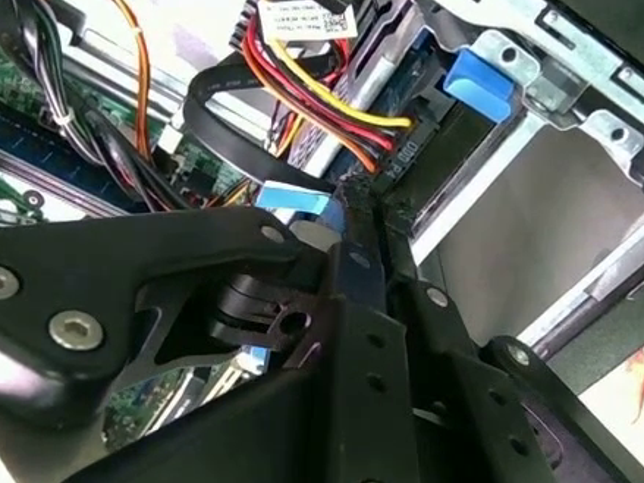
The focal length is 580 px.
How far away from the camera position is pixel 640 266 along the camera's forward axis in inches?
6.08

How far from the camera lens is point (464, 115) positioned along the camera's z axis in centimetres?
15.1

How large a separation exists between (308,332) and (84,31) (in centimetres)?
25.3

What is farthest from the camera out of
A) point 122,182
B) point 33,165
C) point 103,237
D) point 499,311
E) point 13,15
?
point 33,165

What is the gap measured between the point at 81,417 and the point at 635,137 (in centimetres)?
14.0

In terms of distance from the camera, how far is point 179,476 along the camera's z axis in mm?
62

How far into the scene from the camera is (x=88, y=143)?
244 mm

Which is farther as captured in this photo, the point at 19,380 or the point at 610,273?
the point at 610,273

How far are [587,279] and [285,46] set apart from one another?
104mm

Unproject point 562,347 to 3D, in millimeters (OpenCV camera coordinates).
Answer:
(70, 31, 167)

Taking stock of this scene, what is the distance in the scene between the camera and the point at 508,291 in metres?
0.229

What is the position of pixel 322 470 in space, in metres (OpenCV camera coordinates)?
(0.000, 0.026, 0.065)

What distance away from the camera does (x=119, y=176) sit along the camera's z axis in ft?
0.848

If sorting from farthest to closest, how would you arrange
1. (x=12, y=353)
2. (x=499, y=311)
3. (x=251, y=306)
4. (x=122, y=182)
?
(x=122, y=182) > (x=499, y=311) > (x=251, y=306) > (x=12, y=353)

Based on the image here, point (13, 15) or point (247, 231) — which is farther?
point (13, 15)

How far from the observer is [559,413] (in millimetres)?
105

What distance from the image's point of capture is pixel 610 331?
0.530 feet

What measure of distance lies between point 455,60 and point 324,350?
0.088m

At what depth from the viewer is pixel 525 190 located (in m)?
0.252

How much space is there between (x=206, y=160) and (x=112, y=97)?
5.8cm

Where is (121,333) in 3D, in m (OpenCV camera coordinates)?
(-0.026, 0.012, 0.074)

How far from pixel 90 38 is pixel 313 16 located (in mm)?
183
